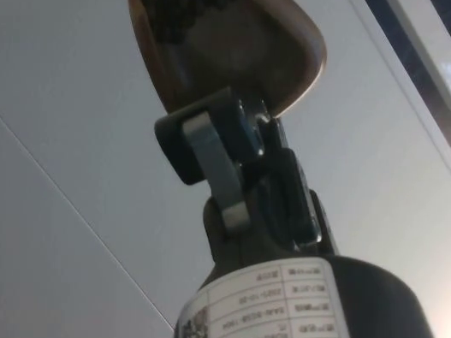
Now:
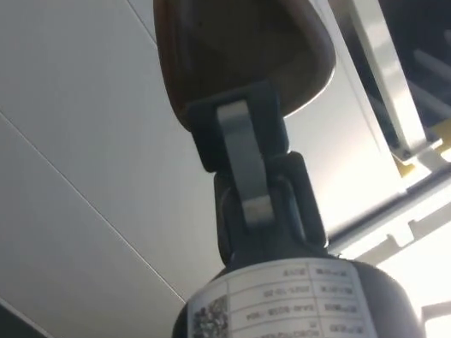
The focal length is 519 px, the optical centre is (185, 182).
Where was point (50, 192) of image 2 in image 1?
[148, 335]
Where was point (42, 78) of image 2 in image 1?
[148, 217]
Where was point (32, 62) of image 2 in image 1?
[141, 201]
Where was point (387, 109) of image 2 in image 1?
out of view
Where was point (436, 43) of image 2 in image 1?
out of view
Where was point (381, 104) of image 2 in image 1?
out of view
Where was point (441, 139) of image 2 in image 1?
out of view
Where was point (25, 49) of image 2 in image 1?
[134, 190]
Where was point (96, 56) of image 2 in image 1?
[200, 196]
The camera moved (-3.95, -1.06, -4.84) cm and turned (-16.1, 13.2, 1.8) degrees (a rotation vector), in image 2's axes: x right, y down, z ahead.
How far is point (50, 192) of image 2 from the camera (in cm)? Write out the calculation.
Match in image 1: (148, 335)
Lens distortion: small
With the camera's turn undone = (148, 335) rotated by (16.1, -13.2, -1.8) degrees = (30, 190)
Disparity in x = 30 - 50 = -20 px
Pixels from centre = 30 - 185 = -155 px
Depth = (focal length * move right - pixels from centre * move ahead) / disparity = (519 * (-3.95) - (-155) * (-4.84)) / (-20) = (-2050.05 - 750.2) / (-20) = -2800.25 / (-20) = 140.0 cm
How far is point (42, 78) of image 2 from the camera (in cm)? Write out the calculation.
Match in image 1: (148, 217)
Lens distortion: small
With the camera's turn undone = (148, 217) rotated by (16.1, -13.2, -1.8) degrees = (19, 70)
Disparity in x = 19 - 42 = -23 px
Pixels from centre = 19 - 185 = -166 px
Depth = (focal length * move right - pixels from centre * move ahead) / disparity = (519 * (-3.95) - (-166) * (-4.84)) / (-23) = (-2050.05 - 803.44) / (-23) = -2853.49 / (-23) = 124.1 cm
